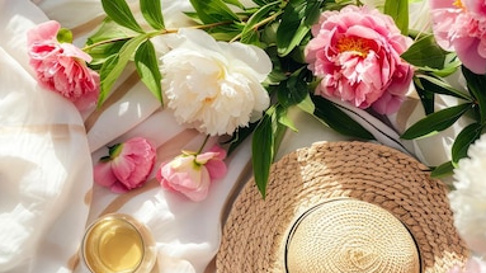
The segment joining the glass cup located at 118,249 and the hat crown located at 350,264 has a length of 0.3 m.
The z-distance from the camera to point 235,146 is 1.5 m.
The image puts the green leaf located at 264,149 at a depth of 1.5 m.
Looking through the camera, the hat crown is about 1.4 m away.
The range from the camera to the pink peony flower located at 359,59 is 1.4 m.
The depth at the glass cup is 1.5 m.
